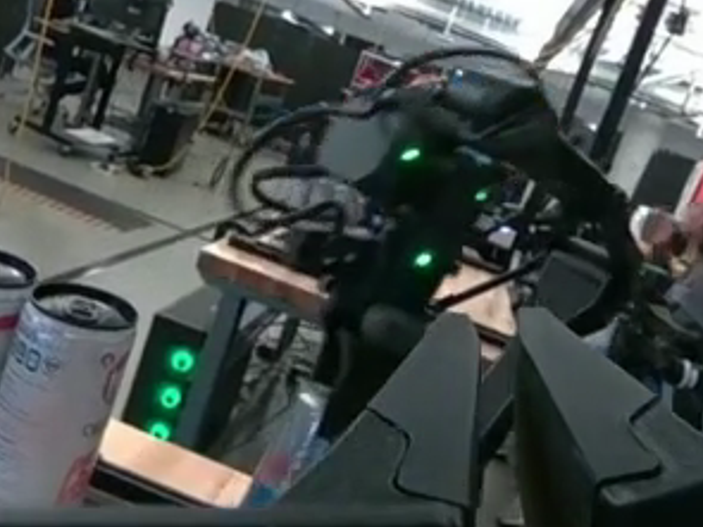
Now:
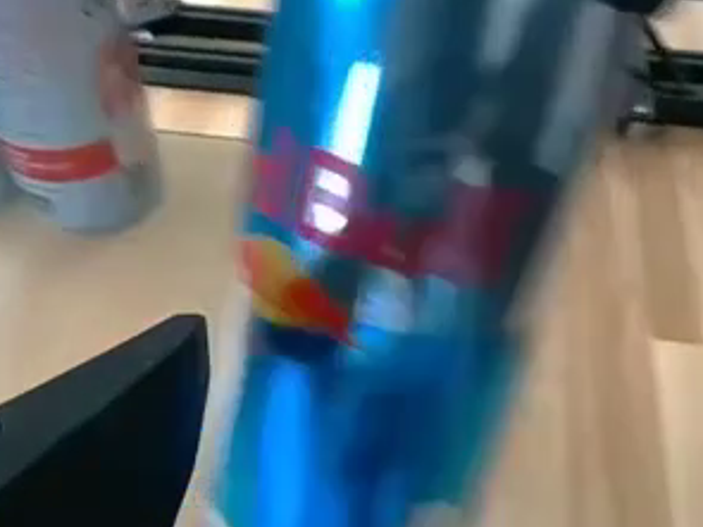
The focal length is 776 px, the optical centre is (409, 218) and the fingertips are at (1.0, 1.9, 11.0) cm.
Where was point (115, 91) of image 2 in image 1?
[70, 490]
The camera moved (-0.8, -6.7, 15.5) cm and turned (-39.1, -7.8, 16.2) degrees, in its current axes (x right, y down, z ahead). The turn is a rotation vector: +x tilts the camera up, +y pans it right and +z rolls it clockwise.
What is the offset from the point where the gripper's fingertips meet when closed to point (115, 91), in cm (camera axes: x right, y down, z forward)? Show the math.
Match in image 1: (70, 490)
Lens distortion: small
With the camera's turn undone = (70, 490) rotated by (39.1, 7.8, -16.2) degrees = (207, 11)
Shift in x = 207 - 115 = 92 px
Pixels from centre = 207 - 409 = -202 px
Depth = (focal length * move right - pixels from centre * move ahead) / shift = (776 * (-0.8) - (-202) * 15.5) / 92 = (-620.8 - (-3131)) / 92 = 2510.2 / 92 = 27.3 cm
Right of the camera = (x - centre x) * depth / focal length = (115 - 409) * 27.3 / 776 = -10.3 cm
Down from the camera = (y - centre y) * depth / focal length = (91 - 218) * 27.3 / 776 = -4.5 cm
From the fingertips = (right, down, depth) - fingertips = (-10.3, -4.5, 27.3) - (1.0, 1.9, 11.0) = (-11.3, -6.4, 16.3) cm
Would closing now pinch that exact spot? no
